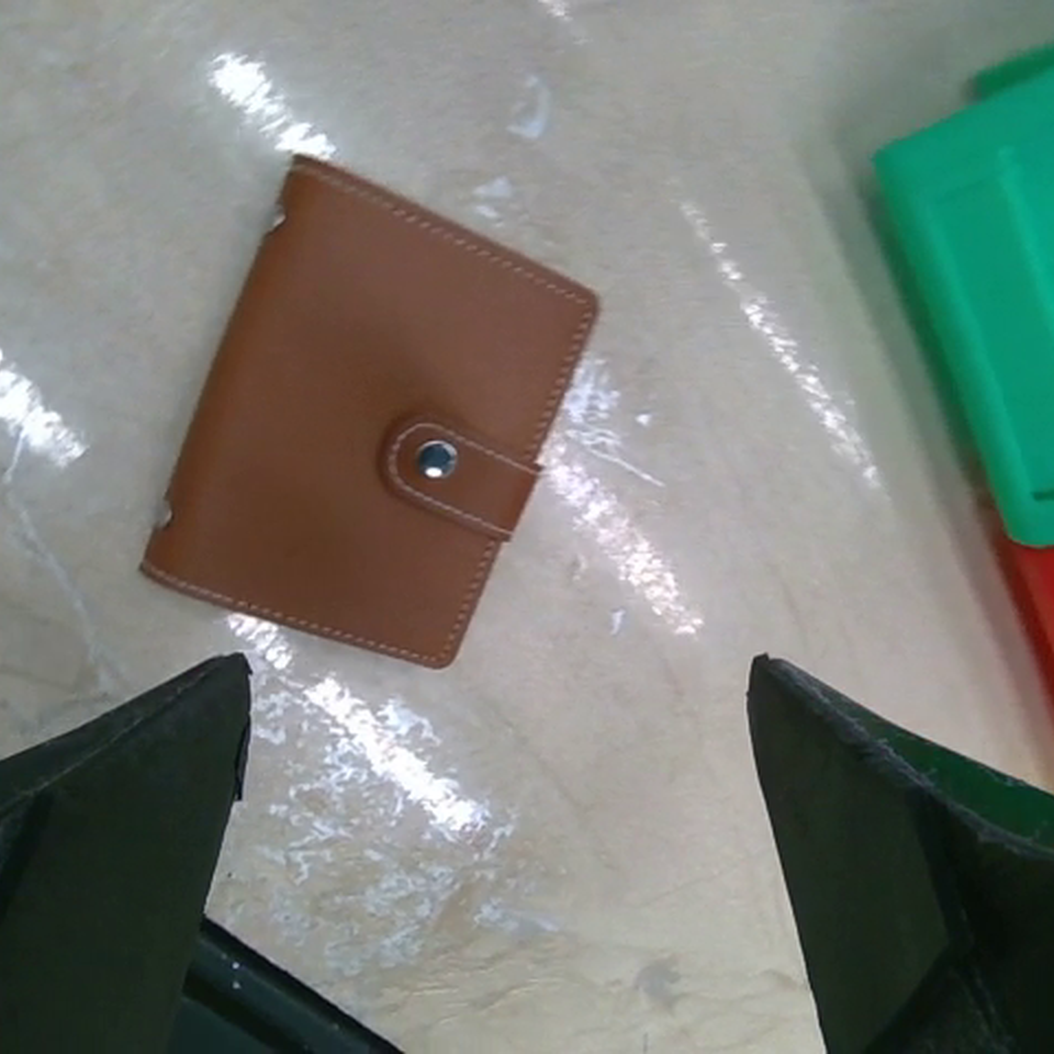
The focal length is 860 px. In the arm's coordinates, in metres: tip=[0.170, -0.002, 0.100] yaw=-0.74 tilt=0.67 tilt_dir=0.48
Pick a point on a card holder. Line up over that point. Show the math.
Card holder: pixel (356, 473)
Spot straight below the gripper: (432, 570)
Error right in the image ≈ -0.018 m
Error up in the image ≈ 0.026 m
Image right, in the arm's axes = (cos(yaw), sin(yaw)) = (cos(-0.74), sin(-0.74)) = (0.738, -0.674)
Image up, in the arm's axes = (-sin(yaw), cos(yaw)) = (0.674, 0.738)
Move = error right × image right + error up × image up = -0.018 × (0.738, -0.674) + 0.026 × (0.674, 0.738) = (0.004, 0.031) m
New position = tip + move = (0.170, -0.002) + (0.004, 0.031) = (0.174, 0.029) m
Distance to move = √(0.004² + 0.031²) = 0.031 m
Lined up already (within 0.02 m)? 0.031 ≥ 0.02, so no
